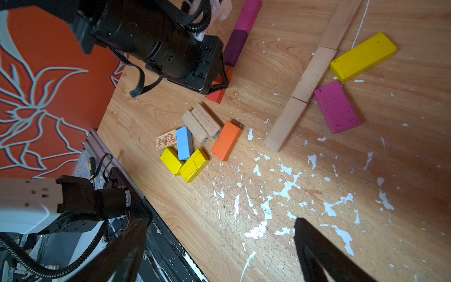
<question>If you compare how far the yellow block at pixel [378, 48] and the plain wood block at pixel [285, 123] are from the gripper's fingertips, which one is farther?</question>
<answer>yellow block</answer>
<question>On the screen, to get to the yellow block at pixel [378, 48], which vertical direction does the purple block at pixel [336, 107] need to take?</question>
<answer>up</answer>
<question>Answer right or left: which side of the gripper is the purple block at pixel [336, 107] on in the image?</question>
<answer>right</answer>
